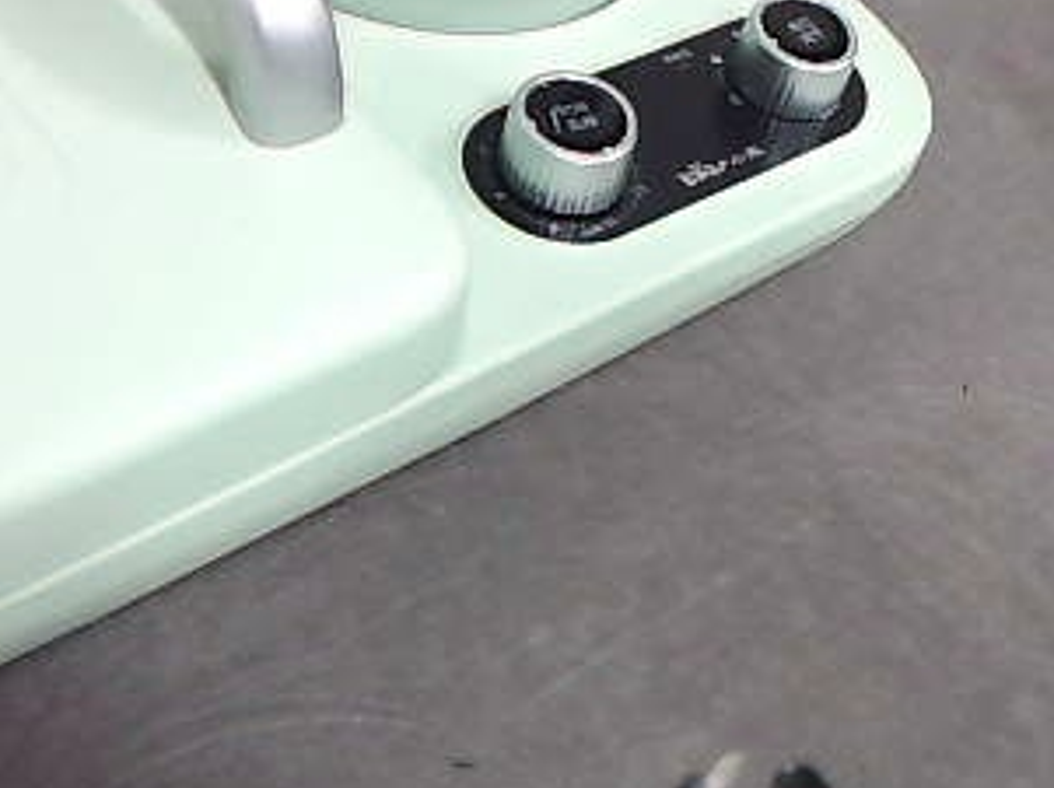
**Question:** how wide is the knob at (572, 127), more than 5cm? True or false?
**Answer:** False.

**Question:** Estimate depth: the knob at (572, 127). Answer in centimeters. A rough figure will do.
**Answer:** 40cm.

